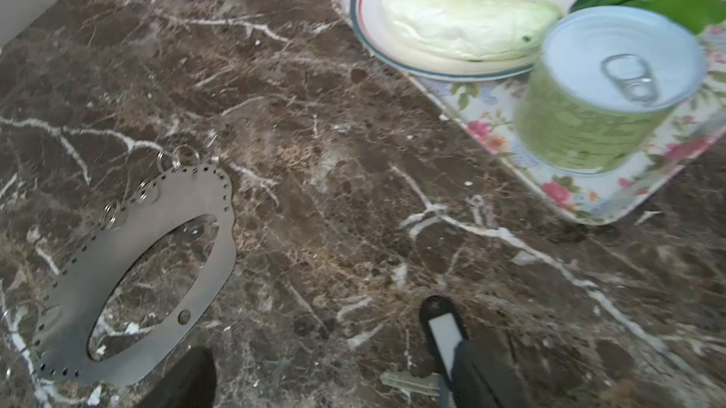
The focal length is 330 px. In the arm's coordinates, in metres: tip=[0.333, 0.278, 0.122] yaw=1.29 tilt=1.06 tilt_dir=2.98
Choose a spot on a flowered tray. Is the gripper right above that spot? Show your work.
Flowered tray: at (586, 200)
Spot straight below the gripper: (366, 384)
Error right in the picture ≈ 0.143 m
Error up in the picture ≈ 0.091 m
Picture right, in the arm's axes = (cos(yaw), sin(yaw)) = (cos(1.29), sin(1.29)) = (0.277, 0.961)
Picture up, in the arm's axes = (-sin(yaw), cos(yaw)) = (-0.961, 0.277)
Move = error right · picture right + error up · picture up = 0.143 · (0.277, 0.961) + 0.091 · (-0.961, 0.277) = (-0.048, 0.163) m
Goal = tip + move = (0.333, 0.278) + (-0.048, 0.163) = (0.285, 0.441) m
Distance to move = √((-0.048)² + 0.163²) = 0.170 m
Lined up (within 0.02 m)? 0.170 ≥ 0.02, so no
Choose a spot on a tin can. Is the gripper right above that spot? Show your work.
Tin can: at (618, 66)
Spot straight below the gripper: (366, 384)
Error right in the picture ≈ 0.151 m
Error up in the picture ≈ 0.135 m
Picture right, in the arm's axes = (cos(yaw), sin(yaw)) = (cos(1.29), sin(1.29)) = (0.277, 0.961)
Picture up, in the arm's axes = (-sin(yaw), cos(yaw)) = (-0.961, 0.277)
Move = error right · picture right + error up · picture up = 0.151 · (0.277, 0.961) + 0.135 · (-0.961, 0.277) = (-0.088, 0.183) m
Goal = tip + move = (0.333, 0.278) + (-0.088, 0.183) = (0.245, 0.461) m
Distance to move = √((-0.088)² + 0.183²) = 0.203 m
Lined up (within 0.02 m)? 0.203 ≥ 0.02, so no
